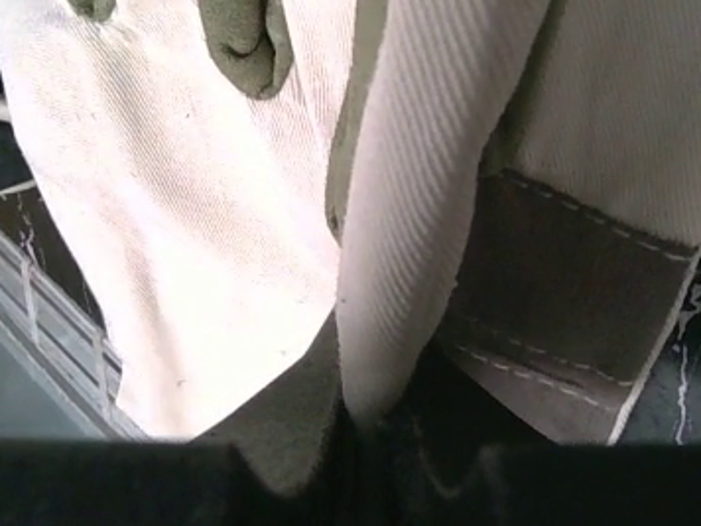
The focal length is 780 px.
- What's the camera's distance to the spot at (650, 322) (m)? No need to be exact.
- ~0.12 meters
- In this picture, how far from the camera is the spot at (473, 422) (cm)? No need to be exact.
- ~8 centimeters
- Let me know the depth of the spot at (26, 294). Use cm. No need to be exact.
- ~35 centimeters
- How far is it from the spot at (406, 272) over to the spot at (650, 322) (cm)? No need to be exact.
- ~5 centimeters
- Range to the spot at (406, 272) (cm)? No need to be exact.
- ~9 centimeters
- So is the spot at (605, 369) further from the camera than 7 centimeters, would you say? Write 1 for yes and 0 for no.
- 1
